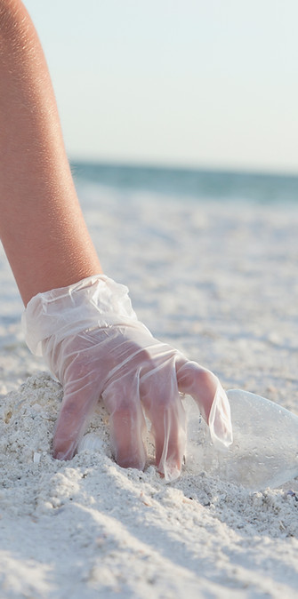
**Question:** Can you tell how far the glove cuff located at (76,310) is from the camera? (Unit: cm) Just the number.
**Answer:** 66.9

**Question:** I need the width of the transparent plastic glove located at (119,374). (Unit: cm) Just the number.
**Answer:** 10.2

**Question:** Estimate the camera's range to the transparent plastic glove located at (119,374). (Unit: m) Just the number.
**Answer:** 0.633

